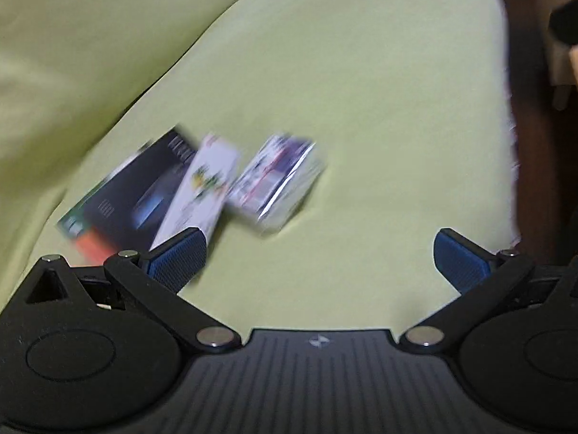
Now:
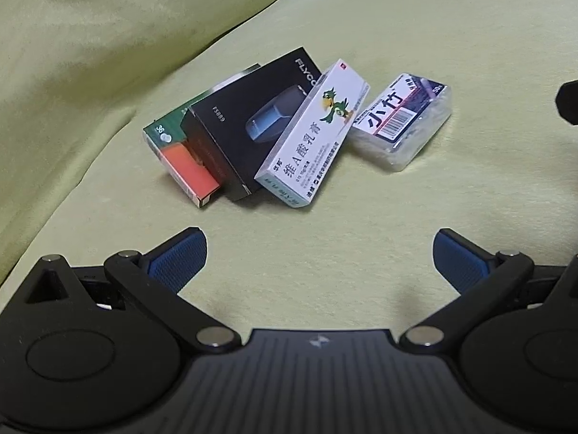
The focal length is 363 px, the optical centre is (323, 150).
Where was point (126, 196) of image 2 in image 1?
hidden
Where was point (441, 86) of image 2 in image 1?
[308, 142]
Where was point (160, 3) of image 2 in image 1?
[69, 82]
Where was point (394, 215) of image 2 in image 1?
[271, 279]
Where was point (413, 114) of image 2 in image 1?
[281, 177]
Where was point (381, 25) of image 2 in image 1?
[270, 74]
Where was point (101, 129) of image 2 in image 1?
[36, 212]
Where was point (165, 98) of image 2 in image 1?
[87, 175]
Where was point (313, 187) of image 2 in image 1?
hidden
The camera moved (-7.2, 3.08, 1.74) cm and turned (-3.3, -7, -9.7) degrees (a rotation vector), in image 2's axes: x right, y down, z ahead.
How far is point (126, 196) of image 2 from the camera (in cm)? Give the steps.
Match in image 1: hidden, so can't triangulate
Depth ≈ 35.2 cm
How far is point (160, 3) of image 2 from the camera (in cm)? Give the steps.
Match in image 1: (69, 82)
Lens distortion: too large to triangulate
Depth ≈ 50.6 cm
